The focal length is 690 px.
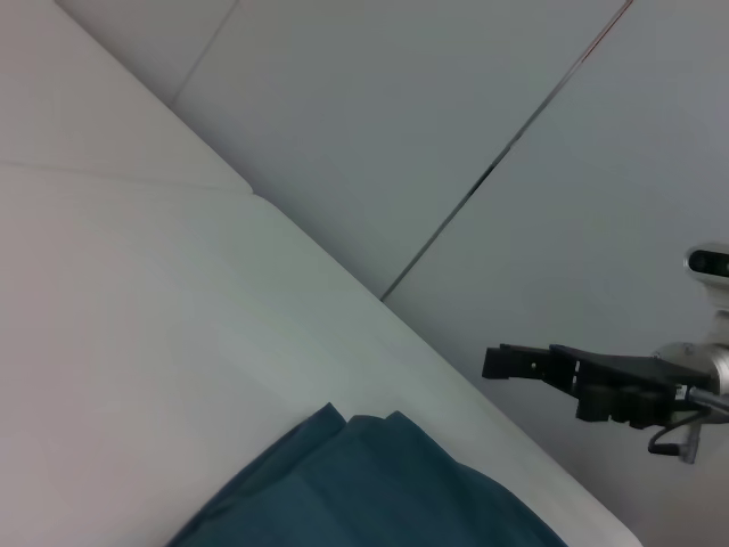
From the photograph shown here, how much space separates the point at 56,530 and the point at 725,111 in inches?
28.50

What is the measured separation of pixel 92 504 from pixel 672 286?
25.63 inches

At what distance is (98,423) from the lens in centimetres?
34.1

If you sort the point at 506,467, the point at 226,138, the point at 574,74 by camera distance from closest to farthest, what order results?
the point at 506,467 < the point at 574,74 < the point at 226,138

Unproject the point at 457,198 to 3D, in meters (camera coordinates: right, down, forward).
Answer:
(0.119, -0.094, 0.827)

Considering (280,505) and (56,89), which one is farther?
(56,89)

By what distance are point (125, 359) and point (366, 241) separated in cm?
50.3

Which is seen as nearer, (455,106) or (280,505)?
(280,505)

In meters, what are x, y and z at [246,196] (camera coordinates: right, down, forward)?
(-0.131, -0.097, 0.824)

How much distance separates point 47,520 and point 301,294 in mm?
410

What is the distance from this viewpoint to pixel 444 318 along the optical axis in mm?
845

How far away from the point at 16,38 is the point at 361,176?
40.6 cm

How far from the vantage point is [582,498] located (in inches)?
28.92

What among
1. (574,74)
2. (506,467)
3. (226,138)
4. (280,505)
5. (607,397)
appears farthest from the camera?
(226,138)

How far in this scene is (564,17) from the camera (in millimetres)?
768

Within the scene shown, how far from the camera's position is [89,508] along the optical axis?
294 millimetres

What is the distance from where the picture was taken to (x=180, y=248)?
1.882ft

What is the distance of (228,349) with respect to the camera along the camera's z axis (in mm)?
485

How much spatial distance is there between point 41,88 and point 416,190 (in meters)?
0.418

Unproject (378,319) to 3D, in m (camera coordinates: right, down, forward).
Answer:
(0.024, 0.047, 0.772)

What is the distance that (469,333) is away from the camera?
0.836 metres

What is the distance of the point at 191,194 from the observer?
70.2 cm

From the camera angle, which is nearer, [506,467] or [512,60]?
[506,467]
